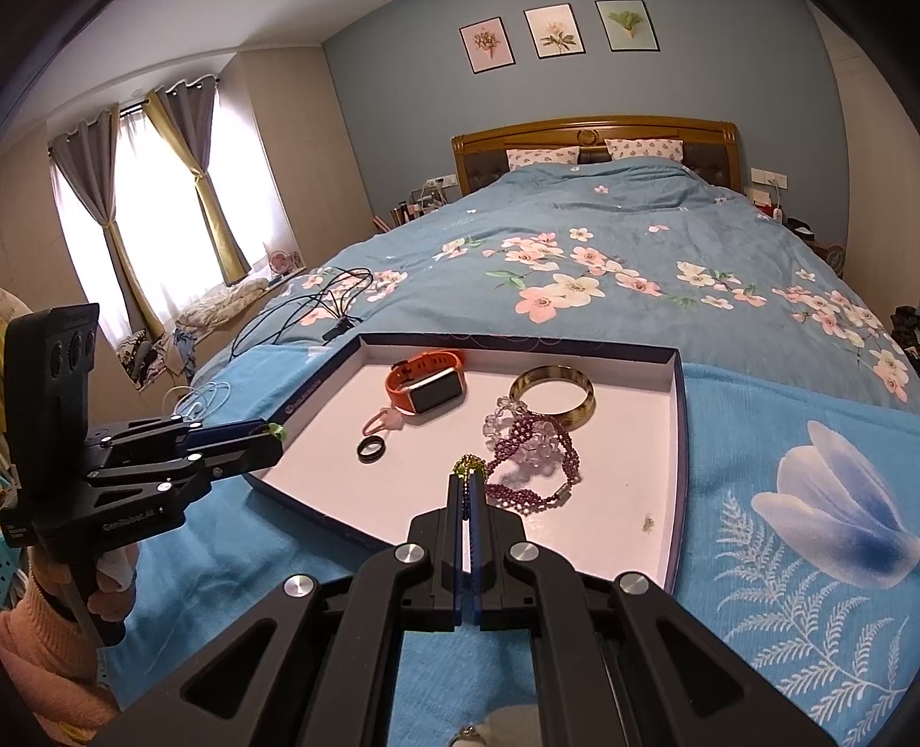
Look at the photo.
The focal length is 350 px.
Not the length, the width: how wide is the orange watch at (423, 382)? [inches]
about 2.4 in
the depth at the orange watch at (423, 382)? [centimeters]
about 26.6 cm
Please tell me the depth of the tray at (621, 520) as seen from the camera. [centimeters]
about 16.9 cm
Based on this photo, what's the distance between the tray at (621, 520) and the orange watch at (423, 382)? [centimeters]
about 16.9 cm
